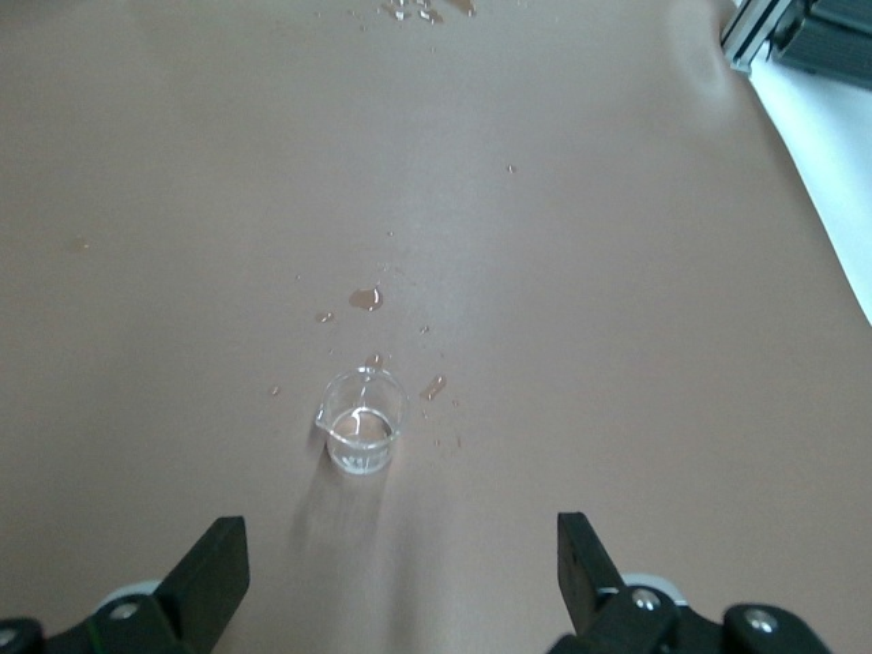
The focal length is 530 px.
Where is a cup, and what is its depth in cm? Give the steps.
Position in the image: (361, 414)
Opposite edges: (341, 468), (378, 370)
Span in pixels = sqrt((378 - 341)^2 + (468 - 370)^2) = 105 px
Actual span: about 7.4 cm
Distance from the camera = focal length * actual span / span in pixels = 530 * 7.4 / 105 = 37.4 cm
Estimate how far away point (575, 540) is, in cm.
13.1
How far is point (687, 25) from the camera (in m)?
0.756
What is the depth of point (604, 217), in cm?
50.5
